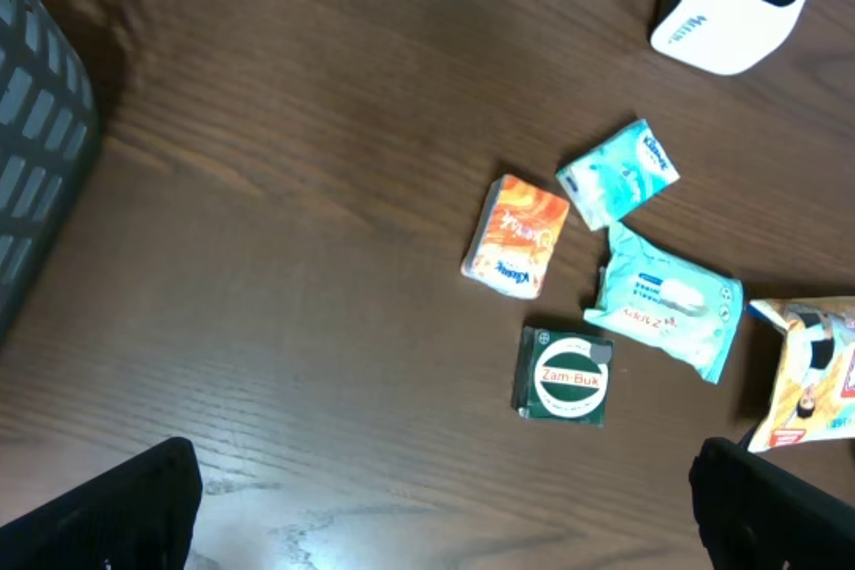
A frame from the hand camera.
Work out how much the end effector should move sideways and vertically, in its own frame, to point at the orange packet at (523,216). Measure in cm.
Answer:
The sideways and vertical offset from the gripper's axis to the orange packet at (523,216) is 5.6 centimeters to the right and 3.9 centimeters down.
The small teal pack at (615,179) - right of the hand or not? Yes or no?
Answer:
Yes.
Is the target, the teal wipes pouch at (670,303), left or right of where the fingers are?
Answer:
Pretty sure it's right.
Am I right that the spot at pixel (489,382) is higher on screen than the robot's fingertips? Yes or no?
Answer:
Yes.
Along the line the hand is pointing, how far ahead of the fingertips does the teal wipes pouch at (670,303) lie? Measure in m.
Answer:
Around 0.257 meters forward.
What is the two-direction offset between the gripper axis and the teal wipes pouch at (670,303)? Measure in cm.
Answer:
The gripper should go 16.5 centimeters to the right and 10.2 centimeters down.
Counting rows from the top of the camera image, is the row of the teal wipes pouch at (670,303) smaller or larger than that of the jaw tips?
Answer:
The row number is smaller for the teal wipes pouch at (670,303).
